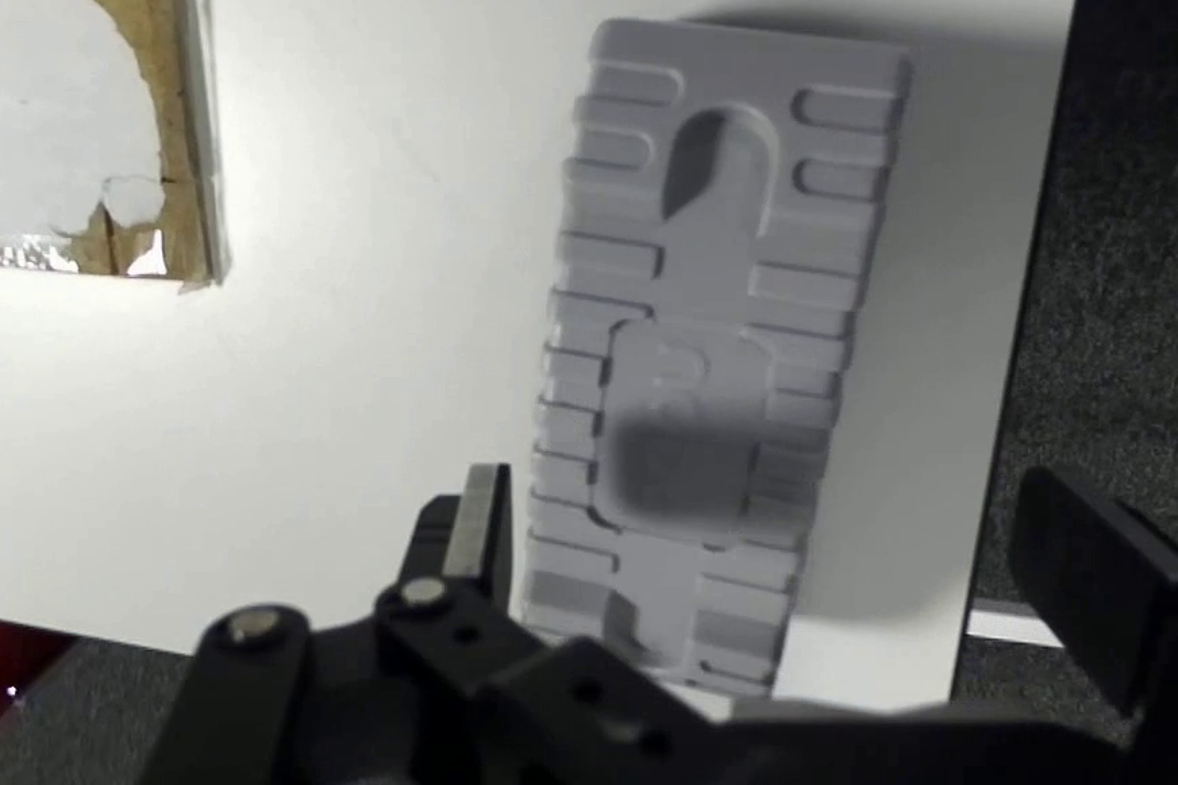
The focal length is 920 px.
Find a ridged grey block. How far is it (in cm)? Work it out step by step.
Position in the image: (704, 266)
Opposite edges: (550, 317), (843, 376)
Size in the image = √((843 − 550)² + (376 − 317)²) = 299 px
Actual size ≈ 5.1 cm
Depth = focal length × actual size / size in the image = 920 × 5.1 / 299 = 15.7 cm
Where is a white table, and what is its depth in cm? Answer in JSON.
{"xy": [380, 347], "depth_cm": 23.8}
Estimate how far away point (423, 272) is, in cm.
22.8
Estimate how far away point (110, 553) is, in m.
0.284
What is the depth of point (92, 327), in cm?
25.8
